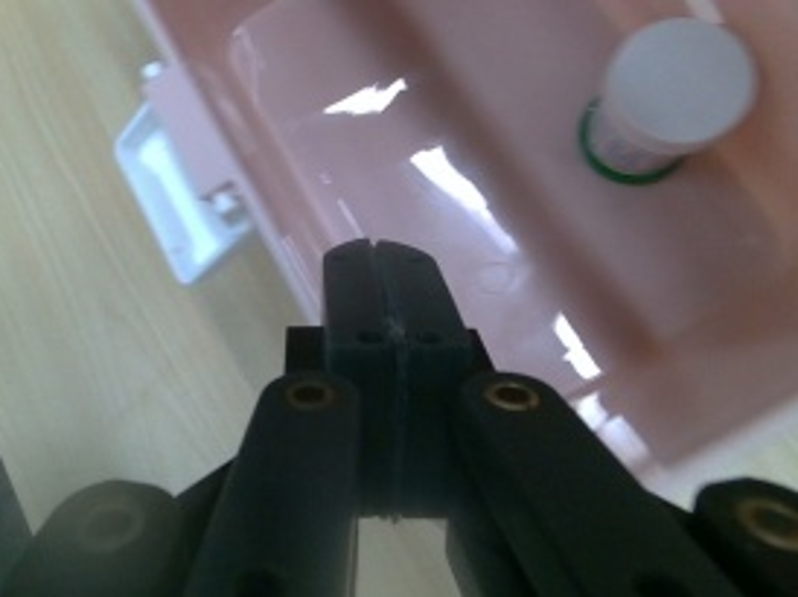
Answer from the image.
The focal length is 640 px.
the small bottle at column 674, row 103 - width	4cm
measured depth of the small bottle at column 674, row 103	19cm
